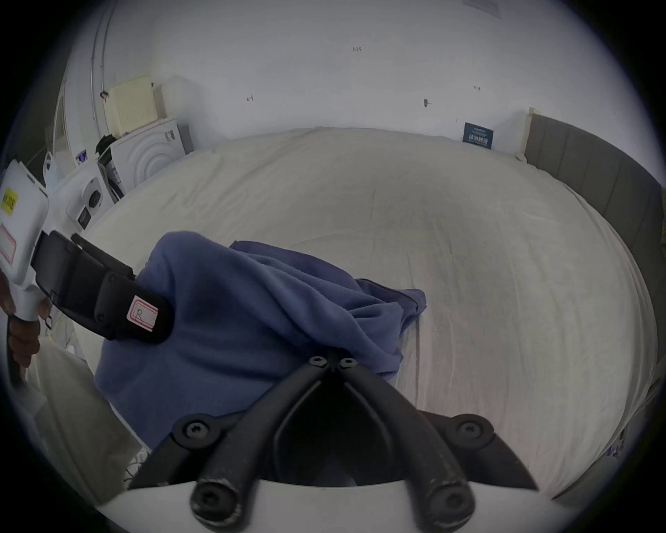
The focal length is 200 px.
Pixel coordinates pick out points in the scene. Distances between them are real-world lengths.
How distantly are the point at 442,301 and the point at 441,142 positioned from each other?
0.760m

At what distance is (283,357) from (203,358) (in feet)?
0.187

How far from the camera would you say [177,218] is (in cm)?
26.5

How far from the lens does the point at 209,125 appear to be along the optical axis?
97.1 centimetres

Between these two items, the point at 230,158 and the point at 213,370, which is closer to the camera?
the point at 213,370

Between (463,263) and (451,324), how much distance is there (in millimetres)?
71

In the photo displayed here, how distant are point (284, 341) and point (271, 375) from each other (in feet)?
0.075

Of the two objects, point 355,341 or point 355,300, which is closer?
point 355,341

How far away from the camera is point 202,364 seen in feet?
0.337

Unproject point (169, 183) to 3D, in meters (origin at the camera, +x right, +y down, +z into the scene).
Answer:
(-0.521, -0.264, 0.446)

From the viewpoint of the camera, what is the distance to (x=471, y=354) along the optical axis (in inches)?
4.16

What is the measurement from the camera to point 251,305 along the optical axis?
109 mm

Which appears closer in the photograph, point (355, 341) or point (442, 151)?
point (355, 341)

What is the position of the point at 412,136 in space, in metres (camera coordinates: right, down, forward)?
(0.336, -0.548, 0.666)

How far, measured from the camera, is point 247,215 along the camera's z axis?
241mm

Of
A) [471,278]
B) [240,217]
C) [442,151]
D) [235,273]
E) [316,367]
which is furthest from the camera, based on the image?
[442,151]

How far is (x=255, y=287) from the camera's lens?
110 mm

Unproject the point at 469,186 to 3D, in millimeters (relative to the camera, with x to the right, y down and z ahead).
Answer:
(242, -142, 277)

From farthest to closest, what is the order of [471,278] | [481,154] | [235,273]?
[481,154], [471,278], [235,273]

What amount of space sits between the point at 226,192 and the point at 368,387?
359 millimetres

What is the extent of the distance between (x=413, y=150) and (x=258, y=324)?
1.791 feet

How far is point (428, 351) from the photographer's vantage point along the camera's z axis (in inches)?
4.47

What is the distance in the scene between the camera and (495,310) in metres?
0.125
